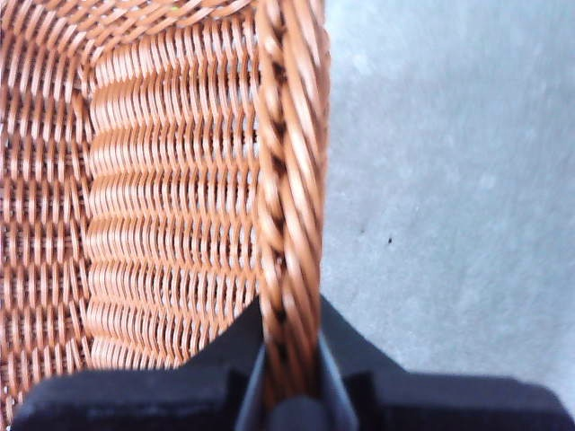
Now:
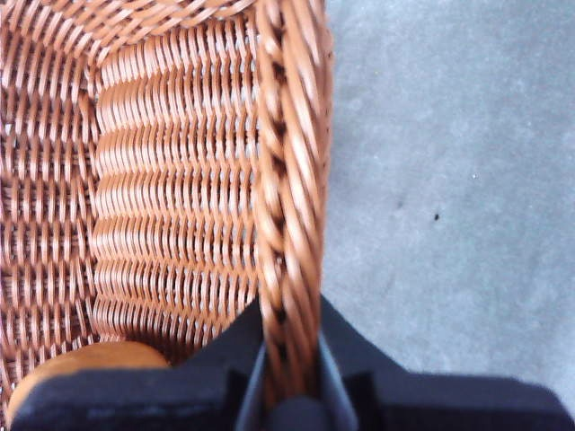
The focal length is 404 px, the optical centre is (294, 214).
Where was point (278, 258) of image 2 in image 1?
moved
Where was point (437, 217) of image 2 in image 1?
[390, 241]
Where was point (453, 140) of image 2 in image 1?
[401, 181]
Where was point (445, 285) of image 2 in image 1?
[397, 294]
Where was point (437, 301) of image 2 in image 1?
[391, 306]
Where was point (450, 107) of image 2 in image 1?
[399, 156]
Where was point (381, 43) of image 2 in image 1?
[346, 106]
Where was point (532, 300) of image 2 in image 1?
[461, 303]
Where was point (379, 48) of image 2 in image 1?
[345, 110]
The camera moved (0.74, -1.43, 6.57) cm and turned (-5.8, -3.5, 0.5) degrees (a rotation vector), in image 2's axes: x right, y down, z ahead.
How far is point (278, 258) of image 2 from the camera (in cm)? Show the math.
Match in image 1: it moved, so can't triangulate
Depth by eye ≈ 9.5 cm
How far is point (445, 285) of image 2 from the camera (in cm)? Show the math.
Match in image 1: (397, 294)
Lens distortion: small
With the camera's turn undone = (397, 294) rotated by (5.8, 3.5, -0.5) degrees = (423, 252)
Parallax in y = 252 - 285 = -33 px
Pixels from centre = 252 - 214 = 38 px
Depth = (focal length × move down - pixels from centre × move ahead) / parallax = (404 × (-1.43) - 38 × 6.57) / (-33) = (-577.72 - 249.66) / (-33) = -827.38 / (-33) = 25.1 cm
